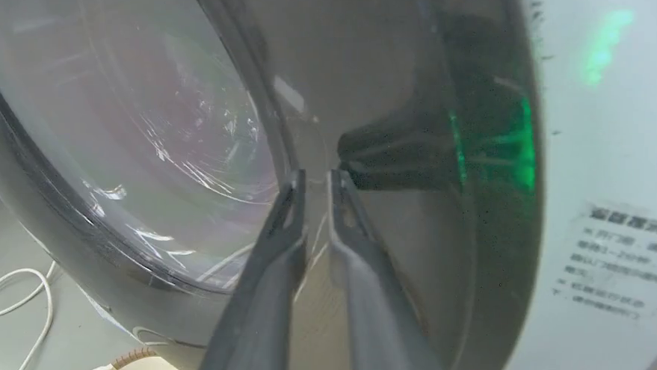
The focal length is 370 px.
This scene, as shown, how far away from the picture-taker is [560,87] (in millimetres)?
110

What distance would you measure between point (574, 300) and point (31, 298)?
0.918 metres

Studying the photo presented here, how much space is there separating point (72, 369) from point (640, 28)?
0.796 meters

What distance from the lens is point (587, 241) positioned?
0.443ft

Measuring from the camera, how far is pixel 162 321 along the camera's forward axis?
0.310 metres

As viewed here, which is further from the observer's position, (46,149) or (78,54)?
(46,149)

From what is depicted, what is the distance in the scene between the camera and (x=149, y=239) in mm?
329

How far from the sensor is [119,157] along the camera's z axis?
1.015ft

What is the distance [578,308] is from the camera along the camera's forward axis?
6.03 inches

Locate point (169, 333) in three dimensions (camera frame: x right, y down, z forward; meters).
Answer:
(-0.134, 0.125, 0.308)

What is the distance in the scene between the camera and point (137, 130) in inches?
11.33

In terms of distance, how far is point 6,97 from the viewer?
29.0cm

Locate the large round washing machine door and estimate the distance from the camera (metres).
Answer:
(93,81), 0.270 metres

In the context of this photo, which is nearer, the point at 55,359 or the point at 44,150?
the point at 44,150

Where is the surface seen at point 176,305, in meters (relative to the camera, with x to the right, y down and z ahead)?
(-0.127, 0.100, 0.304)

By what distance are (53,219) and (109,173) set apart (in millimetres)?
77

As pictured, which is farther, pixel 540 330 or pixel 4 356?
pixel 4 356

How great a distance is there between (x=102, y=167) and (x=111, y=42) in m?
0.127
